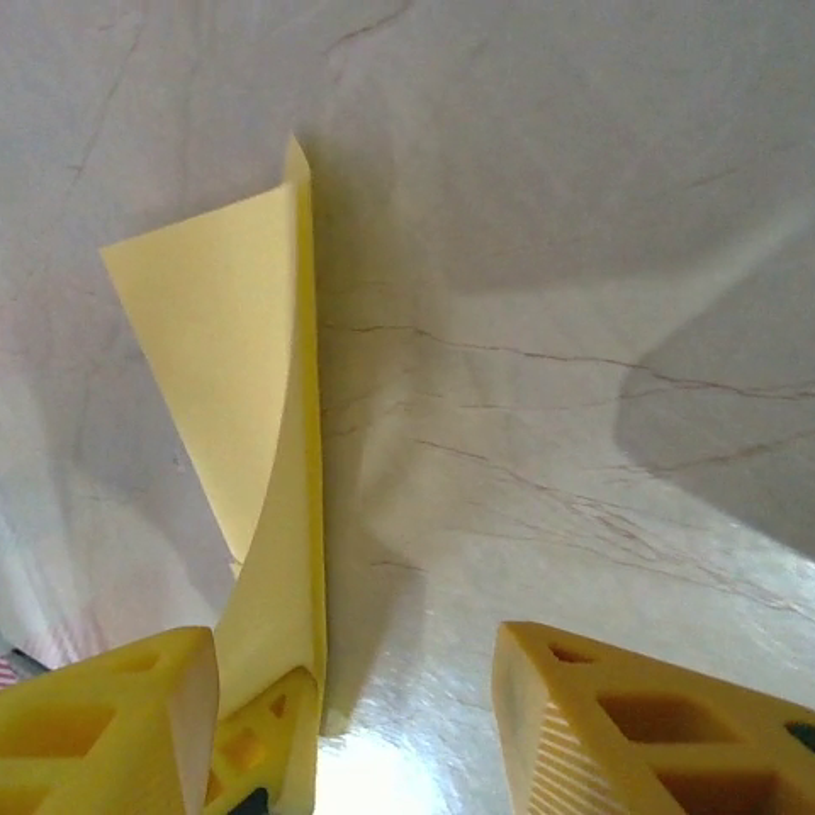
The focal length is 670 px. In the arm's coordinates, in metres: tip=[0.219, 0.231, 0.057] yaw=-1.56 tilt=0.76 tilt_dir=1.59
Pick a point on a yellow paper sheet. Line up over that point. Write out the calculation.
Yellow paper sheet: pixel (231, 391)
Where the gripper would land: (528, 514)
Offset right in the image: about -0.085 m
Offset up in the image: about 0.000 m
Image right, in the arm's axes = (cos(yaw), sin(yaw)) = (cos(-1.56), sin(-1.56)) = (0.011, -1.000)
Image up, in the arm's axes = (-sin(yaw), cos(yaw)) = (1.000, 0.011)
Move = offset right * image right + offset up * image up = -0.085 * (0.011, -1.000) + 0.000 * (1.000, 0.011) = (-0.001, 0.085) m
New position = tip + move = (0.219, 0.231) + (-0.001, 0.085) = (0.218, 0.316) m
Length of the move = sqrt((-0.001)^2 + 0.085^2) = 0.085 m
Already lined up (within 0.02 m)? 0.085 >= 0.02, so no
